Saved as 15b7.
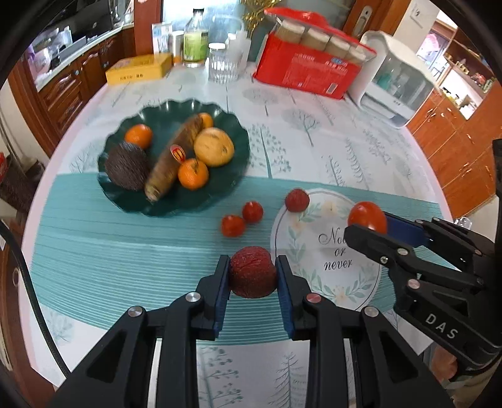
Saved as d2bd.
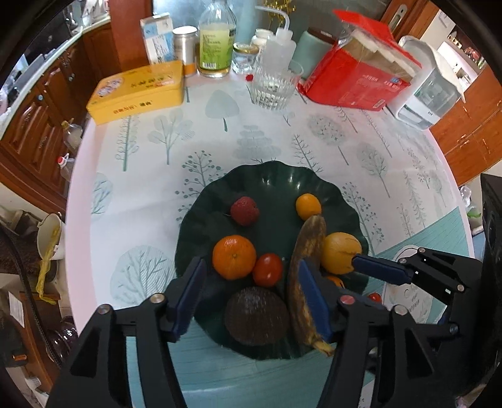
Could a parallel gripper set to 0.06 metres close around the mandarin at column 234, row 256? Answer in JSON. {"result": true}
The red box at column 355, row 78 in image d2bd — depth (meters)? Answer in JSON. {"result_m": 0.264}
